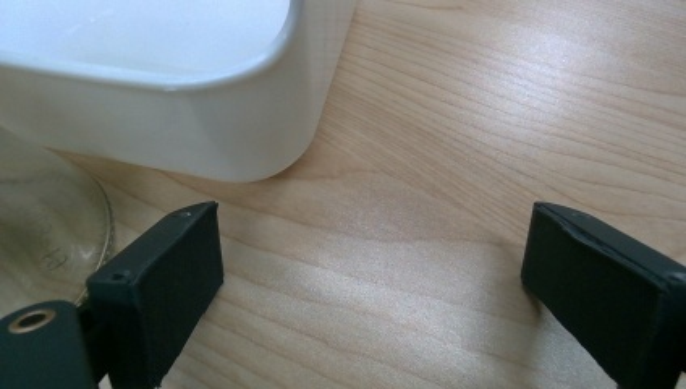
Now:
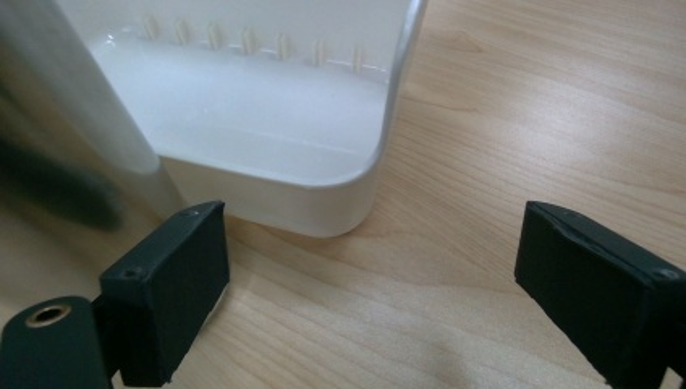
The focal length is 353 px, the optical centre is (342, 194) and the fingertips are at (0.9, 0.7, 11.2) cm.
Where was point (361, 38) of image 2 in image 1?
out of view
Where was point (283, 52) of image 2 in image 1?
out of view
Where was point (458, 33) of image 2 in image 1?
out of view
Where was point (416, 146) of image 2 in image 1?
[381, 57]
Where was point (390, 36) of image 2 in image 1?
out of view
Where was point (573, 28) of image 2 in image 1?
out of view
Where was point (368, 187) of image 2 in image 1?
[296, 98]
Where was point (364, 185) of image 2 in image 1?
[285, 91]
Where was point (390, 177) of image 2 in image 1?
[346, 98]
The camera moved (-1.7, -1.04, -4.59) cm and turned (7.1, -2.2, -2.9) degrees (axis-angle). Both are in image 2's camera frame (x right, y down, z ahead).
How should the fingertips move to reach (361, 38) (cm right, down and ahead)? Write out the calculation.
Match in image 1: out of view, so can't triangulate
Depth by eye ≈ 21.1 cm
Right of the camera = (x − centre x) × depth / focal length = (361 − 342) × 21.1 / 353 = 1.1 cm
Down from the camera = (y − centre y) × depth / focal length = (38 − 194) × 21.1 / 353 = -9.3 cm
From the fingertips = (right, down, depth) − fingertips = (1.1, -9.3, 21.1) − (0.9, 0.7, 11.2) = (0.2, -10.0, 9.9) cm
Between the fingers? no
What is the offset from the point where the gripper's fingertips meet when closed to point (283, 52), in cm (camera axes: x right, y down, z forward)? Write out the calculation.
Match in image 1: out of view, so can't triangulate
Depth by eye ≈ 23.1 cm
Right of the camera = (x − centre x) × depth / focal length = (283 − 342) × 23.1 / 353 = -3.9 cm
Down from the camera = (y − centre y) × depth / focal length = (52 − 194) × 23.1 / 353 = -9.3 cm
From the fingertips = (right, down, depth) − fingertips = (-3.9, -9.3, 23.1) − (0.9, 0.7, 11.2) = (-4.8, -10.0, 11.9) cm
Between the fingers? no
